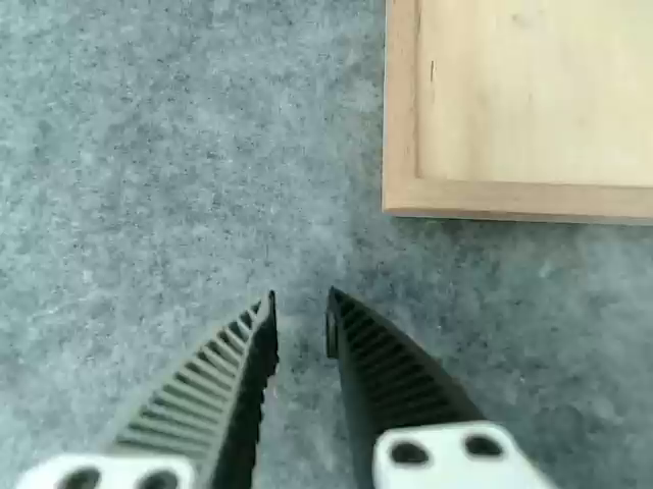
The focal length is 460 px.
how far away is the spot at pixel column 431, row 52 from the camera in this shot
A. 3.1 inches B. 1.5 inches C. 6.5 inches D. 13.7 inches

C

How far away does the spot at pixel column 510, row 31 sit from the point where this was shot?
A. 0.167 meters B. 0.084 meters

A

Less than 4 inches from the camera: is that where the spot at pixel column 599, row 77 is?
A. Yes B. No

B

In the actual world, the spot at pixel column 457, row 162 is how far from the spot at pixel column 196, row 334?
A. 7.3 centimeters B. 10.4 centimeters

B

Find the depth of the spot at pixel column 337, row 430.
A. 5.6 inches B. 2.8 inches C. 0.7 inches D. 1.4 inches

A

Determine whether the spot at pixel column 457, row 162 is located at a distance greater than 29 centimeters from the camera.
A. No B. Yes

A

